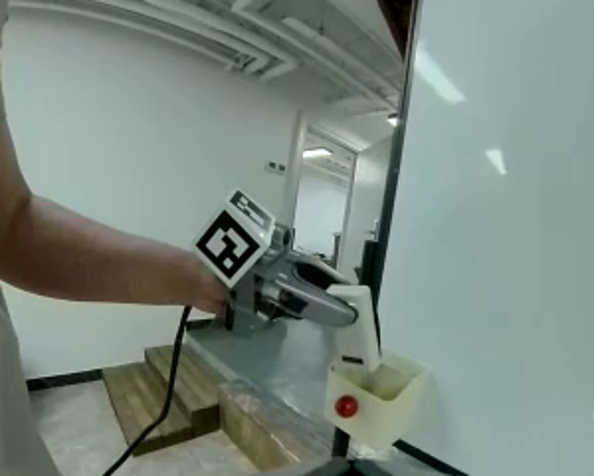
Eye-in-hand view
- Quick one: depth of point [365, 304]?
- Approx. 33.2 centimeters
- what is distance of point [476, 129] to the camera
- Approx. 37.4 centimeters
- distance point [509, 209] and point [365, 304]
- Approx. 22.4 centimeters
